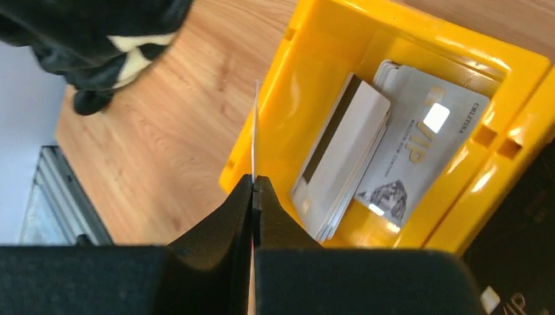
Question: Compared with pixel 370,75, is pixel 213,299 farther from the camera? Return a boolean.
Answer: False

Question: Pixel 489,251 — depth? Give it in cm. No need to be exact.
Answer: Estimated at 20cm.

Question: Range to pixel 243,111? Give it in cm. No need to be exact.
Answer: It's about 33cm away.

